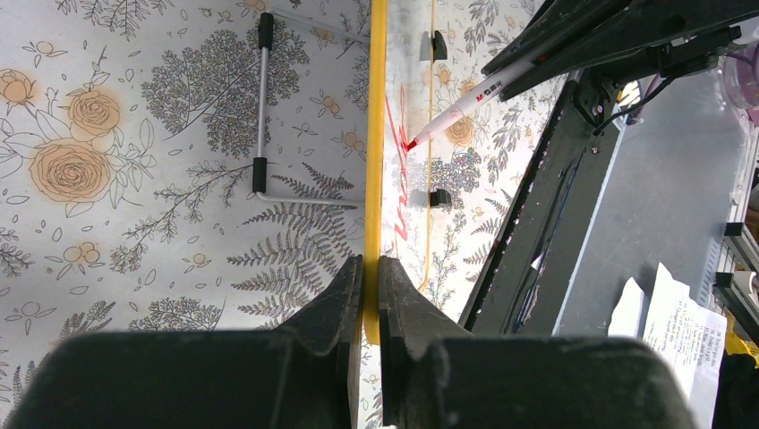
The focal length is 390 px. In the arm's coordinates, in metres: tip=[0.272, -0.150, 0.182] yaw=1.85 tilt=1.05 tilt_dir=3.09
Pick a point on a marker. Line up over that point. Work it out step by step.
Marker: at (504, 76)
Where the gripper would land: (268, 259)
Gap right in the image ≈ 0.075 m
Gap up in the image ≈ 0.094 m
Image right, in the arm's axes = (cos(yaw), sin(yaw)) = (cos(1.85), sin(1.85)) = (-0.276, 0.961)
Image up, in the arm's axes = (-sin(yaw), cos(yaw)) = (-0.961, -0.276)
Move = gap right * image right + gap up * image up = 0.075 * (-0.276, 0.961) + 0.094 * (-0.961, -0.276) = (-0.111, 0.046) m
New position = tip + move = (0.272, -0.150) + (-0.111, 0.046) = (0.161, -0.104) m
Length of the move = sqrt((-0.111)^2 + 0.046^2) = 0.120 m
Lined up to begin with (within 0.02 m)? 0.120 >= 0.02, so no
